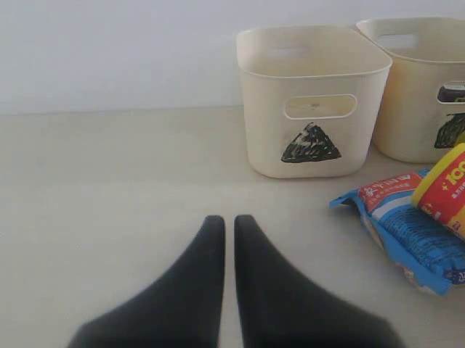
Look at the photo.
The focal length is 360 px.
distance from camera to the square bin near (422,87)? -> I'd say 413 mm.
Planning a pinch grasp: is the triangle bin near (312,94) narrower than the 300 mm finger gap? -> Yes.
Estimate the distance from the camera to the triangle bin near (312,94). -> About 383 mm from the camera.
